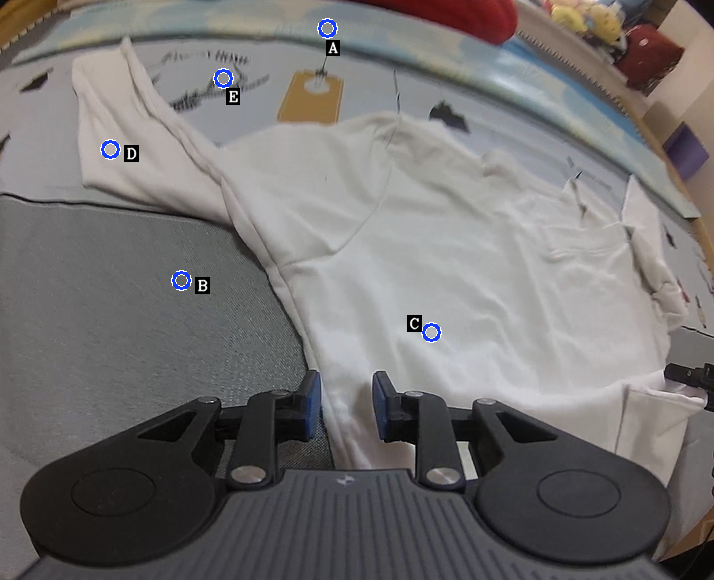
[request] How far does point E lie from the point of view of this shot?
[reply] Point E appears at a camera distance of 11.1 in.
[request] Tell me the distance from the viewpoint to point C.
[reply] The estimated depth of point C from the camera is 7.5 in.
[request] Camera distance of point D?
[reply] The depth of point D is 8.3 in.
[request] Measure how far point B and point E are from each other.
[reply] Between point B and point E, the distance is 9.7 in.
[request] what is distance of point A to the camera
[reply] Point A appears at a camera distance of 15.3 in.
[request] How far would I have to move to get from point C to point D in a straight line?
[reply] Measured in 3D, the distance from point C to point D is 11.6 in.
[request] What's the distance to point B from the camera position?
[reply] The camera is separated from point B by 7.4 in.
